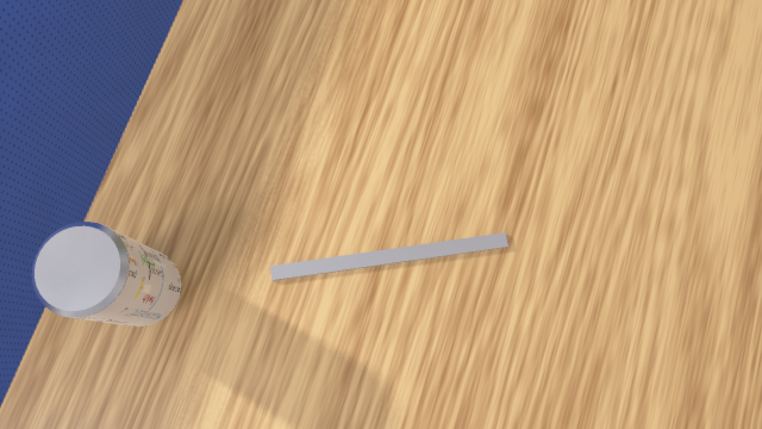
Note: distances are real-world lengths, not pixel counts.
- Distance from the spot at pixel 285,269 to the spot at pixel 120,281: 0.150 meters
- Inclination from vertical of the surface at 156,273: 0 deg
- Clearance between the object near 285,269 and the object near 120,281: 0.077 meters
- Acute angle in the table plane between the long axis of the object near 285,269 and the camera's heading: 83 deg
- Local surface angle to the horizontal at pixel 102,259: 0 deg
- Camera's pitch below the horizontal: 77 deg
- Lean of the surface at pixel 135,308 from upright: 0 deg
